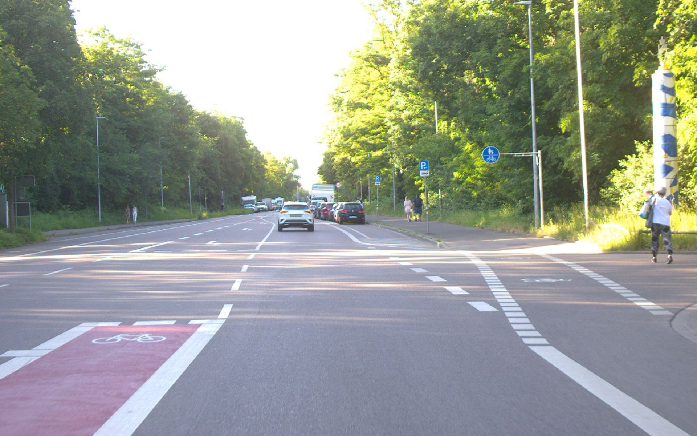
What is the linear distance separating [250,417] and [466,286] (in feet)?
40.2

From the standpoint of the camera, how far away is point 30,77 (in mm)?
45438

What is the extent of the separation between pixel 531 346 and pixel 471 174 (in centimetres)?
6024

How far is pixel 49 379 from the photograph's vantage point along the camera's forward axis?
10492 millimetres

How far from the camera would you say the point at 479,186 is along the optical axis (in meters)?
70.0

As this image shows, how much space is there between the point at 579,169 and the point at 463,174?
22.6 metres

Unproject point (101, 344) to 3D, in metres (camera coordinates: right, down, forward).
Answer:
(-2.53, 1.35, 12.89)

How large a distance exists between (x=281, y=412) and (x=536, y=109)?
4225 centimetres

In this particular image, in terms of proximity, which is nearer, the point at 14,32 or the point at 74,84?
the point at 14,32

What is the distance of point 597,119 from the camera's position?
141 ft

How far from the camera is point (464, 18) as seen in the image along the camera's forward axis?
51.0 metres

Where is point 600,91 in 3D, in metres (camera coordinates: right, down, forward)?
(8.89, -4.25, 43.51)

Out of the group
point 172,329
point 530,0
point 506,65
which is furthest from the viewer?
point 506,65

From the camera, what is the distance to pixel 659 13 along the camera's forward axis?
143 feet

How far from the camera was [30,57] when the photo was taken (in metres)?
47.0

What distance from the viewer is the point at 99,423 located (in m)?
8.30

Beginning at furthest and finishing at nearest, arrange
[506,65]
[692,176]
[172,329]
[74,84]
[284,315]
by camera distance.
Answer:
1. [74,84]
2. [506,65]
3. [692,176]
4. [284,315]
5. [172,329]

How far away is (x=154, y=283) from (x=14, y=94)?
24649 millimetres

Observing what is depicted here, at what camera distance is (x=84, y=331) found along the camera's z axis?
14.2m

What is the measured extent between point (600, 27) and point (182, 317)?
106ft

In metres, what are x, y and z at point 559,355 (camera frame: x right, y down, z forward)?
(2.05, 1.35, 11.96)

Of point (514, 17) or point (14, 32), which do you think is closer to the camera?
point (14, 32)

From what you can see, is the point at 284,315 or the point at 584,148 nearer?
the point at 284,315
